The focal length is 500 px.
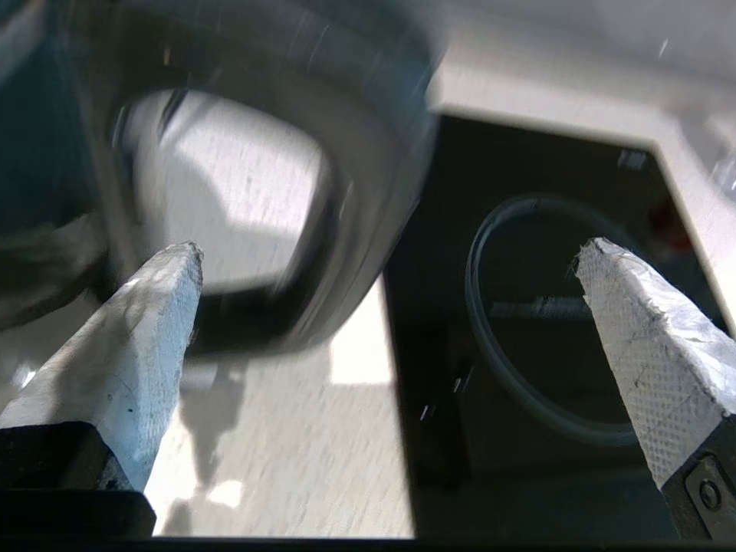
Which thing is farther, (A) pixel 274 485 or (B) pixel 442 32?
(B) pixel 442 32

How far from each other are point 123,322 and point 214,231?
22.4cm

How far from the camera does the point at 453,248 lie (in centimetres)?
36.2

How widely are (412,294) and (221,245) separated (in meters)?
0.127

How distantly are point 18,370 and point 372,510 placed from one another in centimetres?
19.4

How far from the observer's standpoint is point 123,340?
3.36 inches

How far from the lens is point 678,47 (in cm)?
49.2

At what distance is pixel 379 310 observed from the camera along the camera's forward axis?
1.054 feet

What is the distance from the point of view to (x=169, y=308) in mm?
98

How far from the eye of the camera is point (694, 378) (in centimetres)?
8.3

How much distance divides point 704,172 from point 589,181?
17.8 centimetres

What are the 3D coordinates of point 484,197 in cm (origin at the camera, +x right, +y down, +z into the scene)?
(9.1, -6.3, 39.8)

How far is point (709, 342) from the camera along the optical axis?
89mm

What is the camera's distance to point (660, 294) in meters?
0.101

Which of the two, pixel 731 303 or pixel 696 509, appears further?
pixel 731 303

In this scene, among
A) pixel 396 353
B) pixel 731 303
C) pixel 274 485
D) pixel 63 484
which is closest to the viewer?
pixel 63 484

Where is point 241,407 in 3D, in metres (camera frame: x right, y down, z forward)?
(-0.069, 0.071, 0.265)
